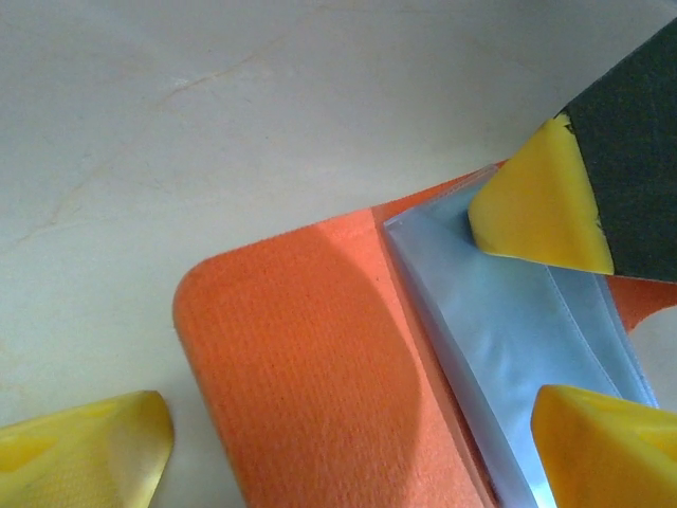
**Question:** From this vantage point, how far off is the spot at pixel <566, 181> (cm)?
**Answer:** 8.4 cm

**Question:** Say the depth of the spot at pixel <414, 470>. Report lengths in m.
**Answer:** 0.110 m

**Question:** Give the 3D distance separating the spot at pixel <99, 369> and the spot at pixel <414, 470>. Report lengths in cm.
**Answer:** 8.1 cm

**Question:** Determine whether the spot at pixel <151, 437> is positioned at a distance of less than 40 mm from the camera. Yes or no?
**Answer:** no

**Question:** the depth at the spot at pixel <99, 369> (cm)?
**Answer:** 9.0 cm

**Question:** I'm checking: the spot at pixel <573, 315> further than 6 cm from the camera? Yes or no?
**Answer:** yes

